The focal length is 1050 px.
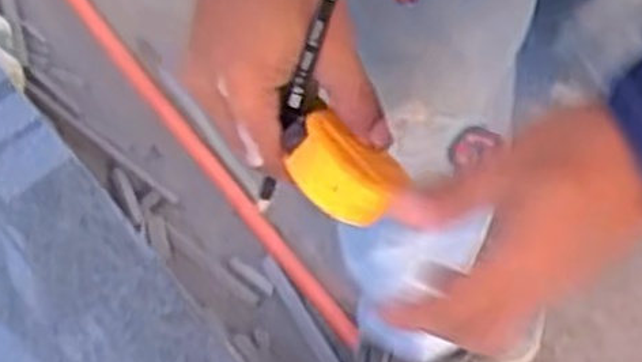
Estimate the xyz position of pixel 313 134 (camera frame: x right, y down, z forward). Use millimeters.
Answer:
(-3, -21, 485)

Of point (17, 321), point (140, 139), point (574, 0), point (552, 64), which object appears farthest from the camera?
point (140, 139)

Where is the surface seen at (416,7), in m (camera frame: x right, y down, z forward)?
(0.054, -0.097, 0.590)

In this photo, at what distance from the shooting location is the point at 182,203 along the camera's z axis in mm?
1249

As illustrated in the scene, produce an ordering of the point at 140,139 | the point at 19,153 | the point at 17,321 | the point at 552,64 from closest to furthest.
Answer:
the point at 552,64, the point at 17,321, the point at 19,153, the point at 140,139

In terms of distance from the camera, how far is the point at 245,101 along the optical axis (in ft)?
1.60

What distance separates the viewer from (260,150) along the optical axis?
49.7cm

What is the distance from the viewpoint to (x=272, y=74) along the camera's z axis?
1.605 ft

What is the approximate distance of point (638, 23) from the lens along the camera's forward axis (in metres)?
0.69

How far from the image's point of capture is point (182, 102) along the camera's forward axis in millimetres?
1306

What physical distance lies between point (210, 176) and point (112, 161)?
121 mm

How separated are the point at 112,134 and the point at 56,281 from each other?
413 millimetres

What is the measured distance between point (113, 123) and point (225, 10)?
83.9 centimetres

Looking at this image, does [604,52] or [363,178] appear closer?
[363,178]

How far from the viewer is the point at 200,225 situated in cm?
123.4

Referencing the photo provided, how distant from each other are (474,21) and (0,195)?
0.53 metres

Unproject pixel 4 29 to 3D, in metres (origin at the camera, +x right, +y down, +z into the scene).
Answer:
(-0.381, -0.183, 1.326)

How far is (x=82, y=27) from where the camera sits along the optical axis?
139.0 cm

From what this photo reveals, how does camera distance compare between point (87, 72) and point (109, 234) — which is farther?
point (87, 72)

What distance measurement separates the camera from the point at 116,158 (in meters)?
1.28

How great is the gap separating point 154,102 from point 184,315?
487mm

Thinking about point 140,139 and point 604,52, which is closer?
point 604,52

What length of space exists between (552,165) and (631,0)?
0.28 metres
